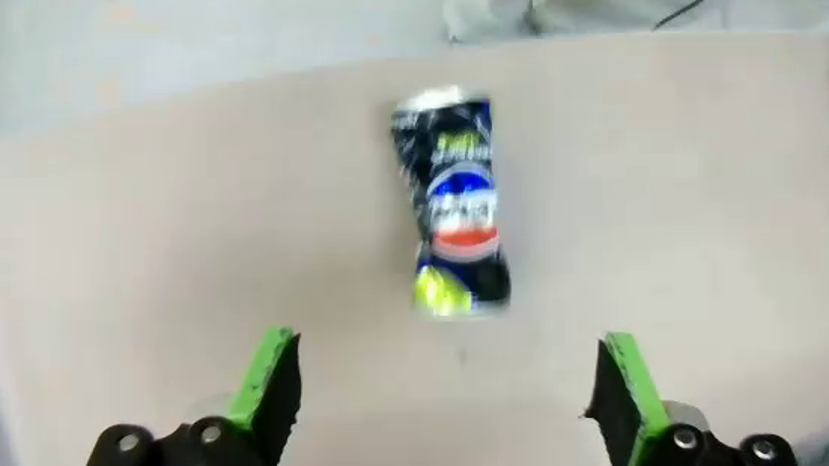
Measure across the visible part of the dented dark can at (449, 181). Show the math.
Real size ≈ 10.8 cm
Opposite edges: (437, 89), (467, 313)
Size in the image = sqrt((467 - 437)^2 + (313 - 89)^2) = 226 px
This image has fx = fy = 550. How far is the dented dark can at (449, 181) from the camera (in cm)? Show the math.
Distance = focal length * real size / size in the image = 550 * 10.8 / 226 = 26.3 cm
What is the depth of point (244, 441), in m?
0.095
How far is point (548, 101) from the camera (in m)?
0.304
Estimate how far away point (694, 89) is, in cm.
30.7
